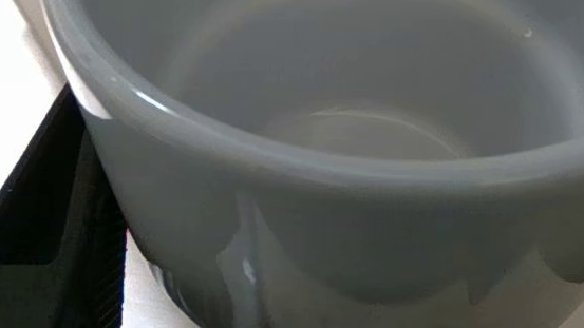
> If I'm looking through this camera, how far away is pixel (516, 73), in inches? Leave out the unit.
4.4
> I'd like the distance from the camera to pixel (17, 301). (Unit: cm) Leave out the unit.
7.2
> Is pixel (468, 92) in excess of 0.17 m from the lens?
No.
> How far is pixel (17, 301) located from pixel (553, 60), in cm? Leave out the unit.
8.5
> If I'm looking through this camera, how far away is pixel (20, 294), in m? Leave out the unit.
0.072
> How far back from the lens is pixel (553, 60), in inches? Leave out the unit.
4.3
